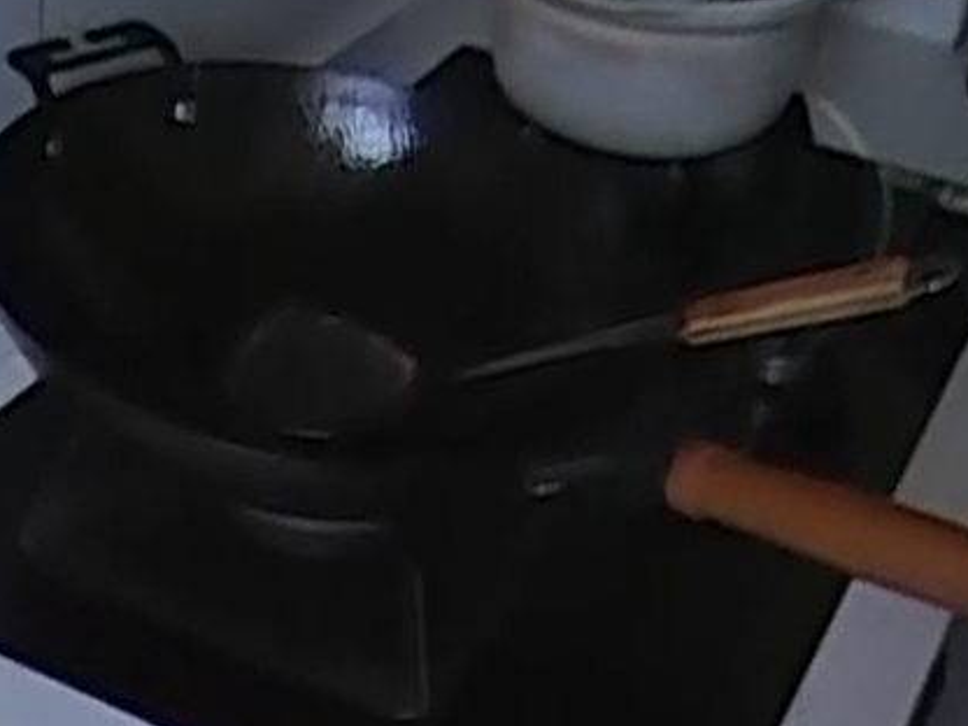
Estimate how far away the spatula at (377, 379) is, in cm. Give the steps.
Edge pixels: (232, 352), (942, 292)
Real size ≈ 34.4 cm
Size in the image = sqrt((942 - 232)^2 + (352 - 292)^2) = 713 px
Focal length ≈ 1860 px
Depth = focal length * real size / size in the image = 1860 * 34.4 / 713 = 89.7 cm
